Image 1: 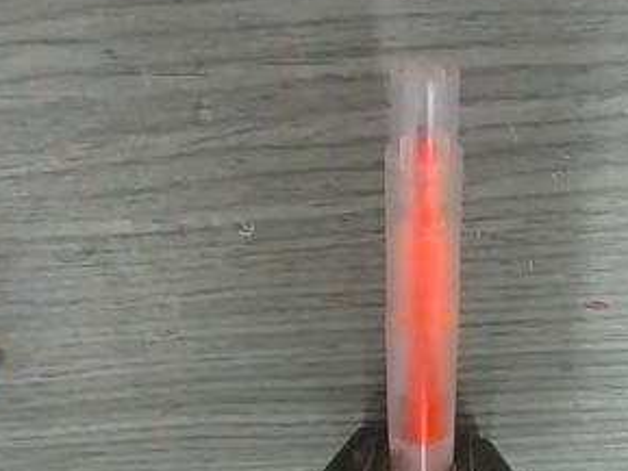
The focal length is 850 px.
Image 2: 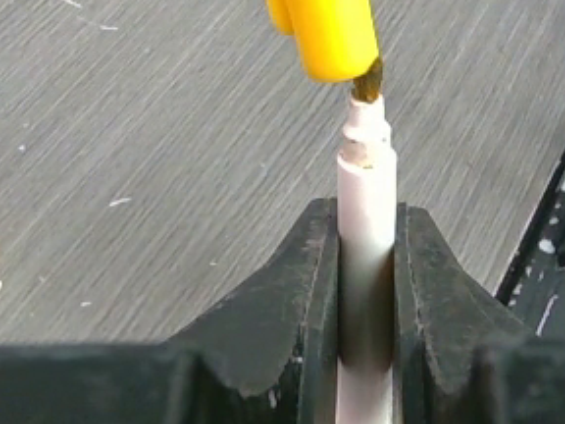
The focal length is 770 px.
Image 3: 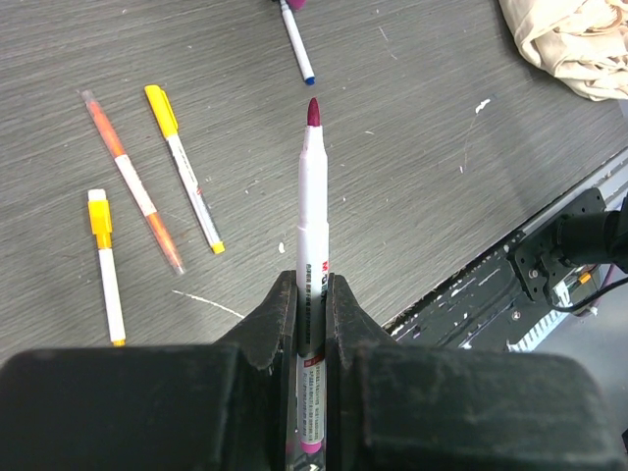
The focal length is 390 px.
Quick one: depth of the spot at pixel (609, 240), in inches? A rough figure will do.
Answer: 17in
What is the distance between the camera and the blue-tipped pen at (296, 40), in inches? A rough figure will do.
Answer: 14in
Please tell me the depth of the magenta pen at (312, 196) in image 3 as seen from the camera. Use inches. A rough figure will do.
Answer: 4in
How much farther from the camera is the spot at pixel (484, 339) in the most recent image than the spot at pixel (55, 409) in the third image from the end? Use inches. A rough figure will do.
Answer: 11in
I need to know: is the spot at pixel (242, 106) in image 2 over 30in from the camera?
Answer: Nope
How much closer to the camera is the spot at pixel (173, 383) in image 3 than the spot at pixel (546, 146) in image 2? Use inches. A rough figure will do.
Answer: 16in
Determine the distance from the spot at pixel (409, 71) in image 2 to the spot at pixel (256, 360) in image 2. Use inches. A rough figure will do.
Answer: 14in
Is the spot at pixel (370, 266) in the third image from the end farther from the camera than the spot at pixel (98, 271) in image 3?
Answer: Nope
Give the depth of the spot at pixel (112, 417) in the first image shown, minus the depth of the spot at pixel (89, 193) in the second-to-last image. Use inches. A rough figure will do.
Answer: -8in
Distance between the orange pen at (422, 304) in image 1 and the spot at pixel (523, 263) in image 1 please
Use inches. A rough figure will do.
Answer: 1in
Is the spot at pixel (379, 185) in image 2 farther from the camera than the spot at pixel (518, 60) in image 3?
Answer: Nope
